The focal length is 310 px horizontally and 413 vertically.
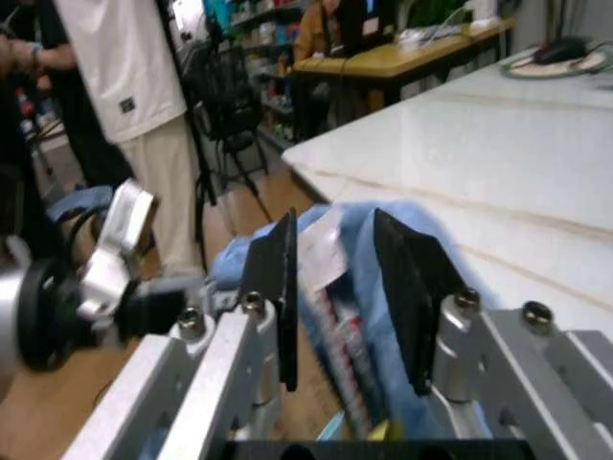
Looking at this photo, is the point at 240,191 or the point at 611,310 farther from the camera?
the point at 240,191

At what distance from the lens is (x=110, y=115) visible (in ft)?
3.416

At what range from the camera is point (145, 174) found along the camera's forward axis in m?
1.126

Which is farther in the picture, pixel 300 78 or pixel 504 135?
pixel 300 78

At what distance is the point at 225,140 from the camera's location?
284.5 centimetres

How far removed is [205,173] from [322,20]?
1236mm

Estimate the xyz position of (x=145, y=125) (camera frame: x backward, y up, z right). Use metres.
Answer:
(-1.059, 0.271, -0.546)

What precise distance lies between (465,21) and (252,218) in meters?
1.539

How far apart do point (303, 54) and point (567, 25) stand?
5.663ft

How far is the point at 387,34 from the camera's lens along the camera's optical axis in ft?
5.793

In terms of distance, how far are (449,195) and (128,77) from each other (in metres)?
1.037

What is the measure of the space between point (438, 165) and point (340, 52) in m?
1.440

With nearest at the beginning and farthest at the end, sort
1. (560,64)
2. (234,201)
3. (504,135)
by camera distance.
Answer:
(504,135) → (560,64) → (234,201)

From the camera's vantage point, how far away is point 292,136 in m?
2.811

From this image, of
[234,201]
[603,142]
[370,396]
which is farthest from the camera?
[234,201]

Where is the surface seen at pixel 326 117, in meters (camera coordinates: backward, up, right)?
(-2.209, 0.602, 0.158)

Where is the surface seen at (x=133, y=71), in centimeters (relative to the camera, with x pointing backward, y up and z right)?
(-101.5, 39.3, -56.2)

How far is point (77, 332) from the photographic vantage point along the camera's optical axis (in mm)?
230

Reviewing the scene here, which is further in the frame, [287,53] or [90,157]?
[287,53]

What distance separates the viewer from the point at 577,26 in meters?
2.071

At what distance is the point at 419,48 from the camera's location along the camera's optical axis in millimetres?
1451

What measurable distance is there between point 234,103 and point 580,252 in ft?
10.254

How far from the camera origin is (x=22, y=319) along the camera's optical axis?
0.209 m
